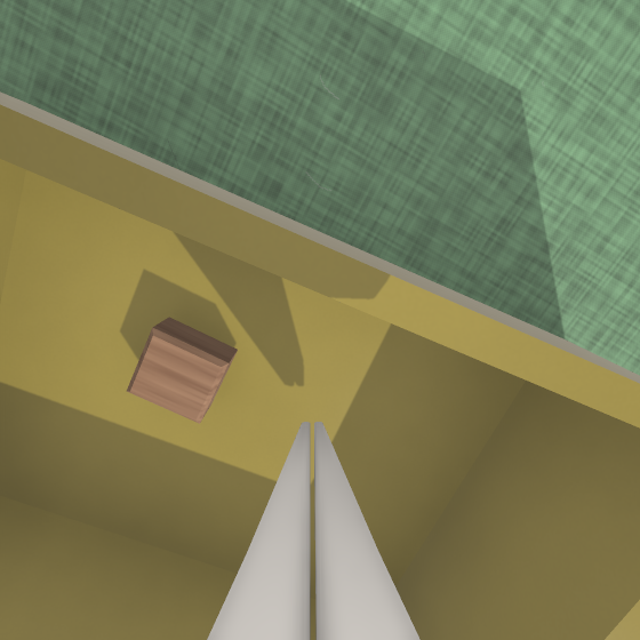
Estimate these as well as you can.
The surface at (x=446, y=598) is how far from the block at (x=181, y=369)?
Estimated: 10.5 cm.
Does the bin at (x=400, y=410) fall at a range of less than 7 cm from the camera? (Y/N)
N
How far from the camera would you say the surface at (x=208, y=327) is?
The surface at (x=208, y=327) sits about 10.9 cm away.
